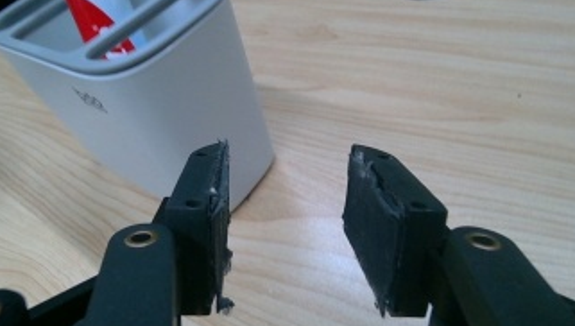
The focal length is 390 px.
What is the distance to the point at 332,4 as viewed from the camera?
363 mm

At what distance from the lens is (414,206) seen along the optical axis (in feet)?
0.256

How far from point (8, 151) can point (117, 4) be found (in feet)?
0.703

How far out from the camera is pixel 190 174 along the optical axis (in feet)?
0.293

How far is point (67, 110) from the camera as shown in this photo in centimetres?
20.5

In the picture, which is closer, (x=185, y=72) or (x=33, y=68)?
(x=185, y=72)

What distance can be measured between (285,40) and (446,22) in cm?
12.7

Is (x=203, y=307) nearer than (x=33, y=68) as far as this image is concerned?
Yes

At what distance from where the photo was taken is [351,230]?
10.3 cm

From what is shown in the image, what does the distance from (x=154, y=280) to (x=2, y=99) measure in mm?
432

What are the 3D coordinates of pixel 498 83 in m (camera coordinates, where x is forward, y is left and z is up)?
(0.254, -0.132, 0.050)

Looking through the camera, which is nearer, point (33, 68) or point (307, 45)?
point (33, 68)

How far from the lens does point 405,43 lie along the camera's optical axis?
301 millimetres

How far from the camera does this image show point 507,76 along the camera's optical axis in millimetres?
256

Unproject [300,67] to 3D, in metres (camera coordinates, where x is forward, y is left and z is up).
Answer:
(0.308, -0.009, 0.075)

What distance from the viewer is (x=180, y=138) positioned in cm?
17.4

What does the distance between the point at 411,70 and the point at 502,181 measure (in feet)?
0.346

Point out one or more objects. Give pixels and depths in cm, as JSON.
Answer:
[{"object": "divider bar", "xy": [138, 24], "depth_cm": 16.9}]
